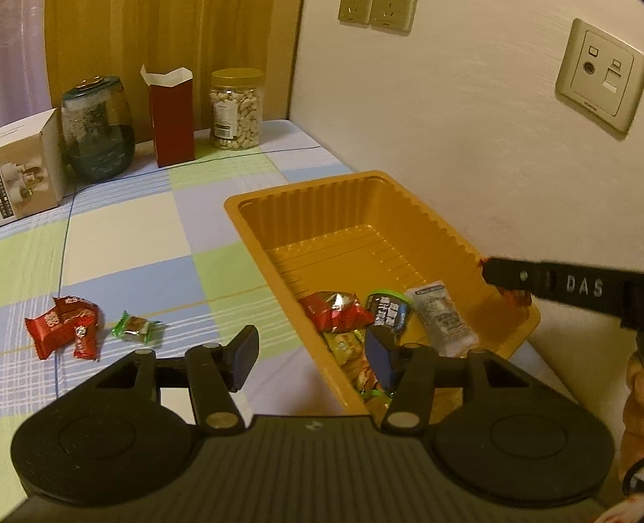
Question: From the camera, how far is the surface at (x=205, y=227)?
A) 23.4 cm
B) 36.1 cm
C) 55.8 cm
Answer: B

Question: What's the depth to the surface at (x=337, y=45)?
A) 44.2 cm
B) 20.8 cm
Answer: A

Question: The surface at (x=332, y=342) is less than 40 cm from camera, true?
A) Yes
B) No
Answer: A

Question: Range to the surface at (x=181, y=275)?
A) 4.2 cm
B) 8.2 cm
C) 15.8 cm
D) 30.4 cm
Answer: D

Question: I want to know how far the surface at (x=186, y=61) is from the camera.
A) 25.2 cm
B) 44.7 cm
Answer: B

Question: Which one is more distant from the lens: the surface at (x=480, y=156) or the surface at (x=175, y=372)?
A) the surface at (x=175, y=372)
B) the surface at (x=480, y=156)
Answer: B

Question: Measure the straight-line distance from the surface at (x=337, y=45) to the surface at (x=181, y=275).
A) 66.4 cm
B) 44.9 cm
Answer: B

